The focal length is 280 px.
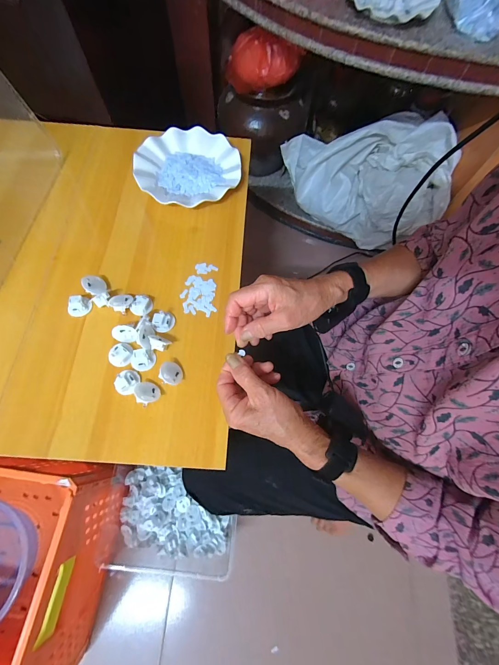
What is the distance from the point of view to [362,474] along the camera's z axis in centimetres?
31.2

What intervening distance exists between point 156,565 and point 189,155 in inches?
34.04

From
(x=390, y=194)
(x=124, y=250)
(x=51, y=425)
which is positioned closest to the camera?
(x=51, y=425)

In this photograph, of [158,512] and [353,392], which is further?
[158,512]

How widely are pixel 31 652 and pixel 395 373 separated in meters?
0.71

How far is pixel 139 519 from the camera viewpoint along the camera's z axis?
2.238 ft

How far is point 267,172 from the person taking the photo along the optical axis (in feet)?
3.66

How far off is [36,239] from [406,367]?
0.57 m

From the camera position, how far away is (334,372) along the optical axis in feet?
1.40

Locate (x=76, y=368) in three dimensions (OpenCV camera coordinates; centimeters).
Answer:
(-23.7, 4.9, 38.7)

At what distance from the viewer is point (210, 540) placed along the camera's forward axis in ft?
2.23

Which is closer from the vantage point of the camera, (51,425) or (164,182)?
(51,425)

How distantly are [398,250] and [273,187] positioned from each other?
2.773ft

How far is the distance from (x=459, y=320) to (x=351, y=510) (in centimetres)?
32.7

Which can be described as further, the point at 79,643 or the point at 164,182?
the point at 79,643

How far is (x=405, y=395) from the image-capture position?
0.33 metres

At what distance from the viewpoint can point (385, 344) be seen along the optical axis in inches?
14.18

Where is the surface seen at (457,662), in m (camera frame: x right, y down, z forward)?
(0.506, 0.801, 0.688)

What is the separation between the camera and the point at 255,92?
85.5cm

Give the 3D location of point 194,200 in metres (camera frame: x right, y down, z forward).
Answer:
(-0.095, -0.229, 0.491)

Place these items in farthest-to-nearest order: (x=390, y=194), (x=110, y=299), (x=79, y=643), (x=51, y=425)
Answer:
(x=390, y=194) → (x=79, y=643) → (x=110, y=299) → (x=51, y=425)

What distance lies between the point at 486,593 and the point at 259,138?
1.11 meters

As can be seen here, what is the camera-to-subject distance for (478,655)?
0.69 m
